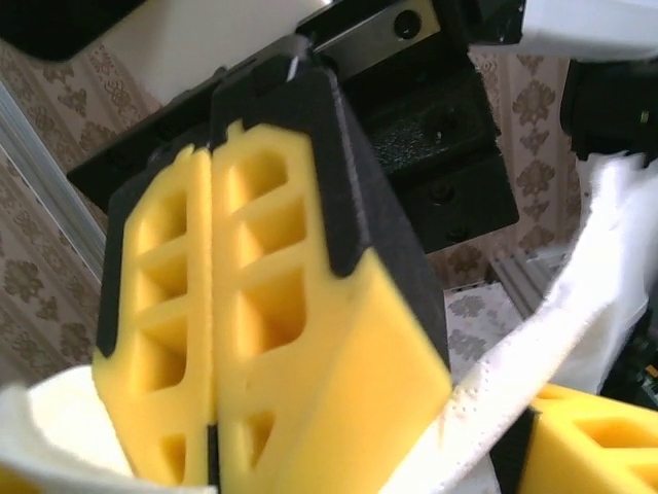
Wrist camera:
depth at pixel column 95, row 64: 60.5 centimeters
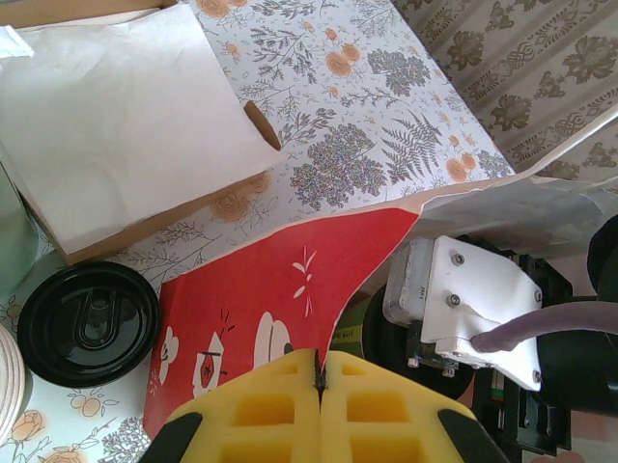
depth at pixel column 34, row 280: 29.2 centimeters
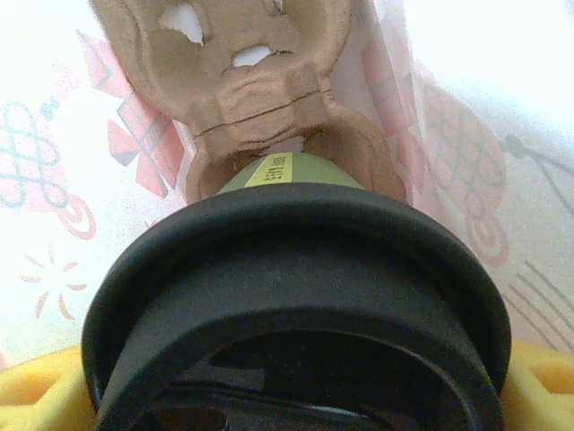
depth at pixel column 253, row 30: 15.8 centimeters
